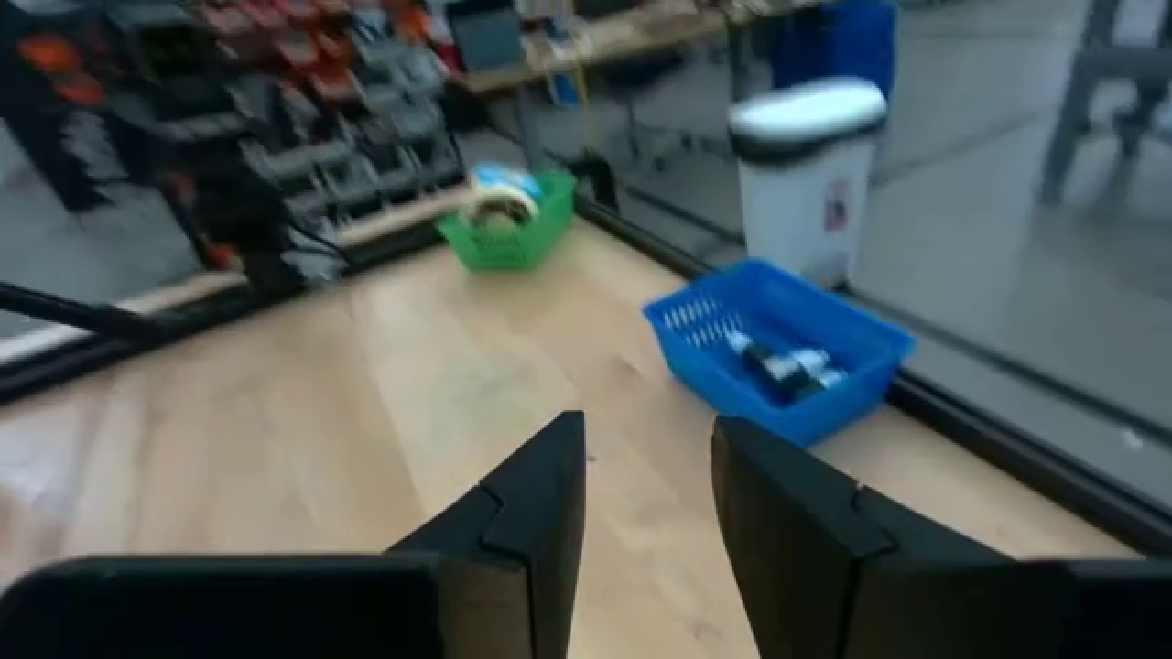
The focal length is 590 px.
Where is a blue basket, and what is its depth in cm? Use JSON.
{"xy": [751, 299], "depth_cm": 47.8}
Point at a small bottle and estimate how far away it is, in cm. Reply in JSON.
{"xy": [792, 368], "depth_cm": 41.5}
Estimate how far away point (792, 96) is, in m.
1.792
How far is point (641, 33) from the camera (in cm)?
232.9
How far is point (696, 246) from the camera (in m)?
2.352
